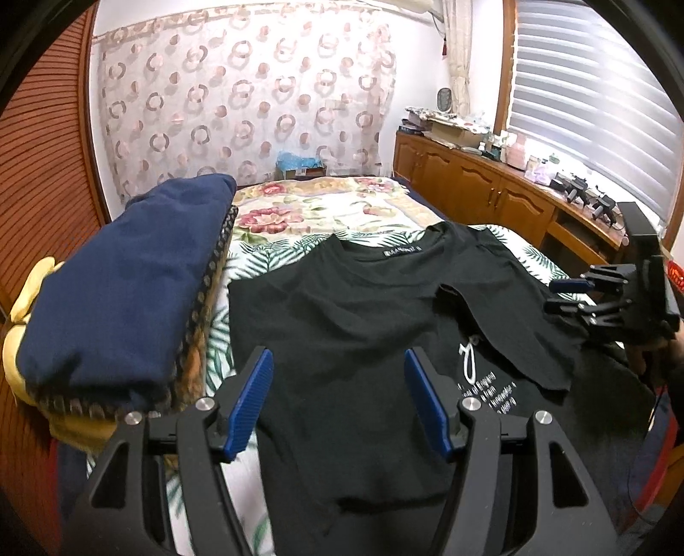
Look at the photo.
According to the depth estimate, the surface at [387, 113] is 181.0 cm from the camera.
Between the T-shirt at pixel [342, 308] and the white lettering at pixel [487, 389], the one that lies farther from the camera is the T-shirt.
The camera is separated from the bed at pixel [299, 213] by 105.0 cm.
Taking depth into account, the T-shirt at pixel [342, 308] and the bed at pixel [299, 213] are 87.4 cm apart.
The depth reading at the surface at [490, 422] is 6.2 cm.
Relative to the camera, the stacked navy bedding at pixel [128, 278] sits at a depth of 15.0 cm.
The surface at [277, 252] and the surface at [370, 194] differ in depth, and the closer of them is the surface at [277, 252].
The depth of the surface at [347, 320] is 23.8 cm.
